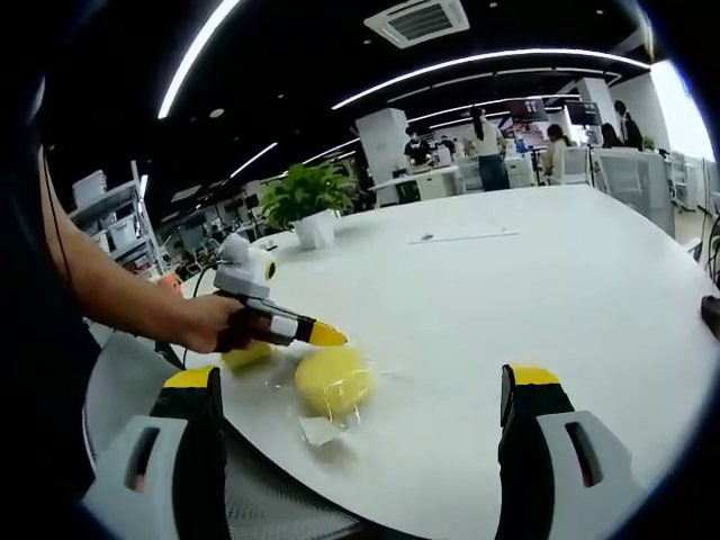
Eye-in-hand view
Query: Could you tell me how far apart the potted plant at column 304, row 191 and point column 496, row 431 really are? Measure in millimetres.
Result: Measured point to point, the potted plant at column 304, row 191 and point column 496, row 431 are 845 mm apart.
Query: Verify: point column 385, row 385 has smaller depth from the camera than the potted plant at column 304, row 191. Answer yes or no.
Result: Yes.
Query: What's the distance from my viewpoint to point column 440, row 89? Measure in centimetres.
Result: From the viewpoint of this photo, point column 440, row 89 is 402.5 cm away.
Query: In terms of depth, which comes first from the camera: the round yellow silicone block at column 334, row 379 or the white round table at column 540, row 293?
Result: In the depth comparison of the round yellow silicone block at column 334, row 379 and the white round table at column 540, row 293, the closer one is the round yellow silicone block.
